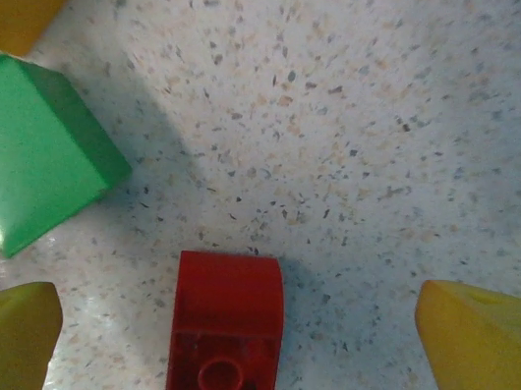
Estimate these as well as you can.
### Is the green brick at column 15, row 149 on the gripper's right or left side?
Left

### How far must the fingertips go to be at the red brick at column 228, row 321?
2.1 cm

### Please tell me how far I should go up or down in the tool frame to center on the green brick at column 15, row 149.
Up: 3.4 cm

